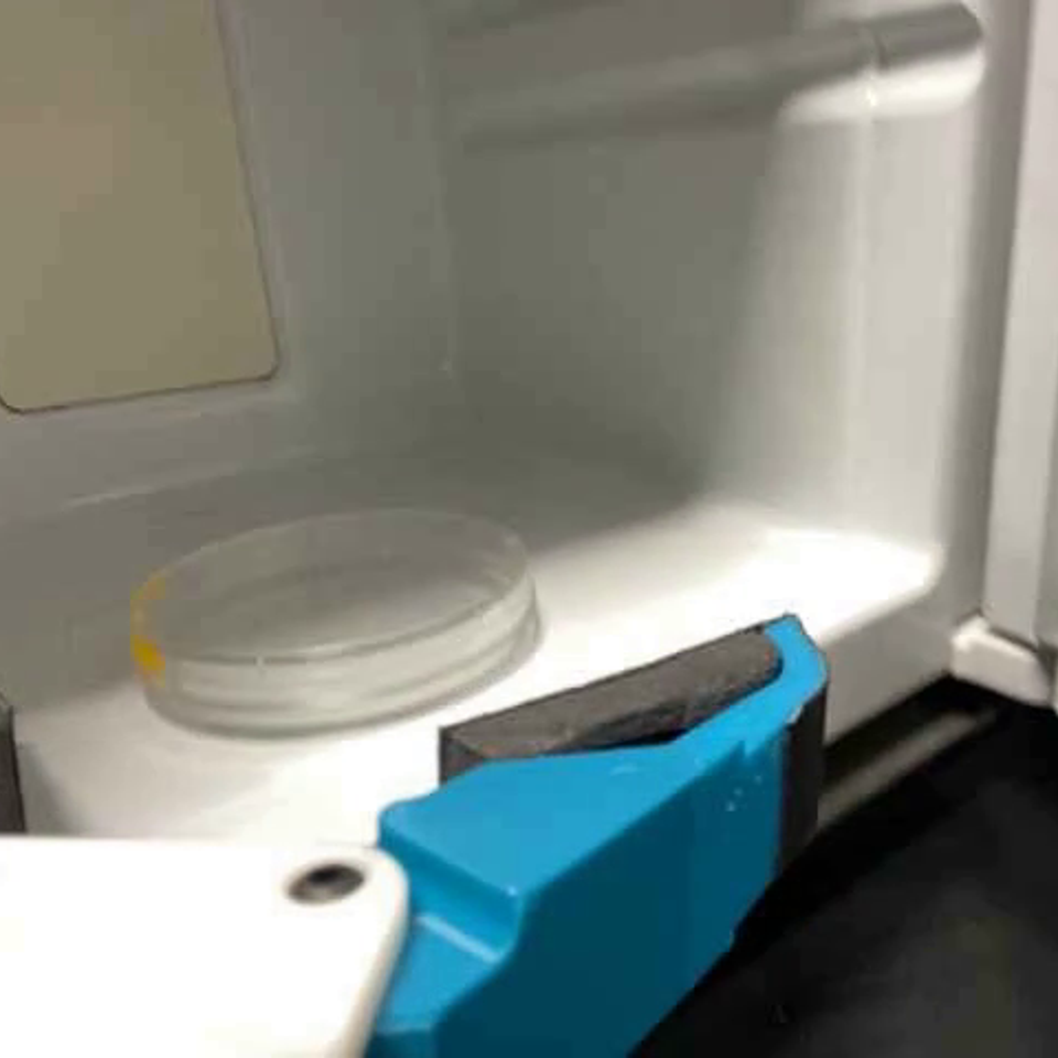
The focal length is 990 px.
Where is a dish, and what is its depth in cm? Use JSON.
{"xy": [329, 607], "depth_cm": 26.3}
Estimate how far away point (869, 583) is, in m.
0.27
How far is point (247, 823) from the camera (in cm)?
18.1
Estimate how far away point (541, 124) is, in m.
0.37
